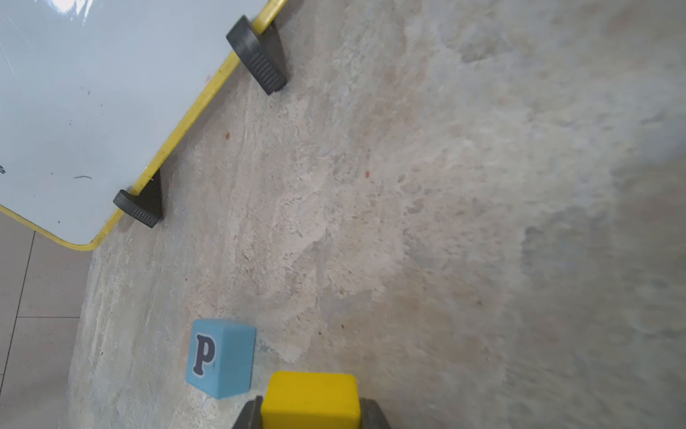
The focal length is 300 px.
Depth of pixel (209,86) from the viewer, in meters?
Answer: Around 0.166 meters.
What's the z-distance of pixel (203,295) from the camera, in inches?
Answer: The depth is 7.0 inches.
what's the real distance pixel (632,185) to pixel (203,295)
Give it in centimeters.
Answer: My estimate is 19.5 centimeters.
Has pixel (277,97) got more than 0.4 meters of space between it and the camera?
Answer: Nope
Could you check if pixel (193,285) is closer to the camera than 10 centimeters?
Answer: Nope
